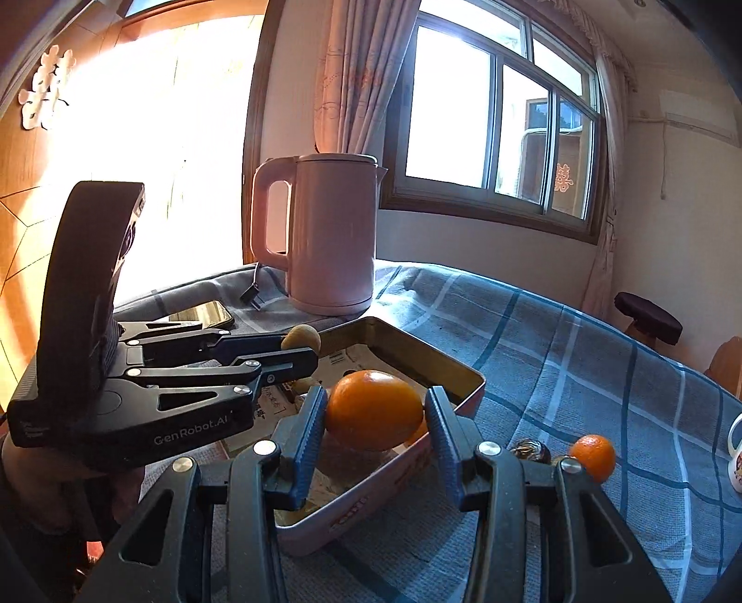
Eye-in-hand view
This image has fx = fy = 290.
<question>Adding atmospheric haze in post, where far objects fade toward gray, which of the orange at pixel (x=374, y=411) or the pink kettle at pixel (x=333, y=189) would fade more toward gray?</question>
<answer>the pink kettle</answer>
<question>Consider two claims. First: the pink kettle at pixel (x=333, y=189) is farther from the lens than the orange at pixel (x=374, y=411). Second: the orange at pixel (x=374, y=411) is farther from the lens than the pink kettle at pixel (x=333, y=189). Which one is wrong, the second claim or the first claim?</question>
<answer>the second claim</answer>
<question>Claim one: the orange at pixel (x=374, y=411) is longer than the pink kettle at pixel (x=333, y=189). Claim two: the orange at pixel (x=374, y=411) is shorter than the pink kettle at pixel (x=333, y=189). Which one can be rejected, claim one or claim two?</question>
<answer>claim one</answer>
